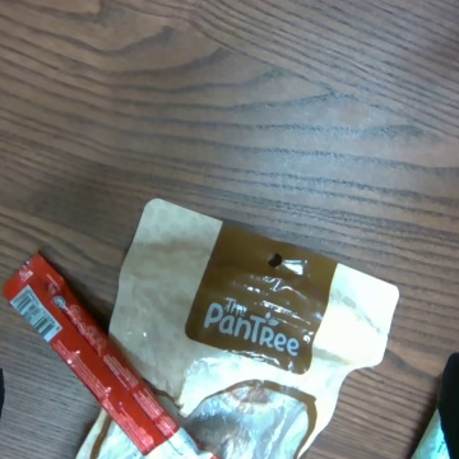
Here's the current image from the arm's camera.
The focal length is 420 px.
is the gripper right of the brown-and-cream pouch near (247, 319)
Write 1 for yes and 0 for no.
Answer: 0
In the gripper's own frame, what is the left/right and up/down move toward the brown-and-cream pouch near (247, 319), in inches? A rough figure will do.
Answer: Right by 1 in, down by 3 in.
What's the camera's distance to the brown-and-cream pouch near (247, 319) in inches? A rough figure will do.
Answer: 9 in.
